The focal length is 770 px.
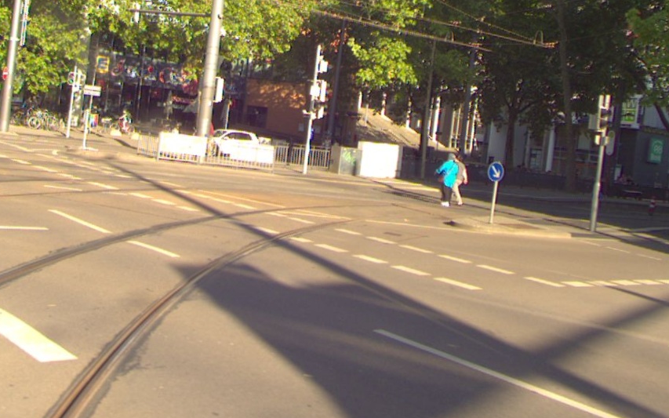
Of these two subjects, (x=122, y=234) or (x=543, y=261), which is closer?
(x=122, y=234)

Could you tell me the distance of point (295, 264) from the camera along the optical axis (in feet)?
30.3

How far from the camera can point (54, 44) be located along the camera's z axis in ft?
142

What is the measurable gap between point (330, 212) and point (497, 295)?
7603 mm

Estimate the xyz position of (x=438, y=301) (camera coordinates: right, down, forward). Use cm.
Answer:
(105, 91, 834)

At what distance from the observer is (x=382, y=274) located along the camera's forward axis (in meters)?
9.58

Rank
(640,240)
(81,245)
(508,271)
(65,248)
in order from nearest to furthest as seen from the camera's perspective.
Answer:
(65,248) → (81,245) → (508,271) → (640,240)

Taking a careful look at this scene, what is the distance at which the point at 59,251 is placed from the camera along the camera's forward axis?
790cm

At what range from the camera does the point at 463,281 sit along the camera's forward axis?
10021mm

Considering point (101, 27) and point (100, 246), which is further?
point (101, 27)

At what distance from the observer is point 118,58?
235 feet

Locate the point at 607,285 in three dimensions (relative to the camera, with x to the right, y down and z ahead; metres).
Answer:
(3.91, 1.04, 11.90)

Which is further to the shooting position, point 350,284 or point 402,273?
point 402,273

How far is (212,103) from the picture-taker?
91.4 feet

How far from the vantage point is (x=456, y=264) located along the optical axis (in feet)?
37.6

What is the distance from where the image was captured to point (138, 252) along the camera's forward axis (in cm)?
853

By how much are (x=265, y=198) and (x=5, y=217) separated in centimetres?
862

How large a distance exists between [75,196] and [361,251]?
5257 millimetres

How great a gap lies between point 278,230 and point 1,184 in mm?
5279

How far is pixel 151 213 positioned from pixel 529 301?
589 cm

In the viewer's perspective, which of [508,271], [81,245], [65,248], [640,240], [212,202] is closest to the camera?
[65,248]

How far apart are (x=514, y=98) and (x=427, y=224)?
161 ft

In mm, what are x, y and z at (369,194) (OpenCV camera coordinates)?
(1024, -481, 24810)
